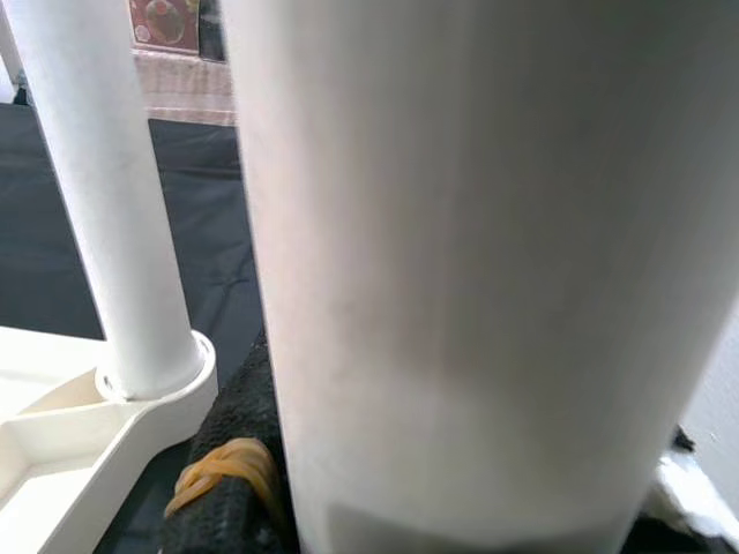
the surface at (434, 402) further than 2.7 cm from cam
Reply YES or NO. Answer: YES
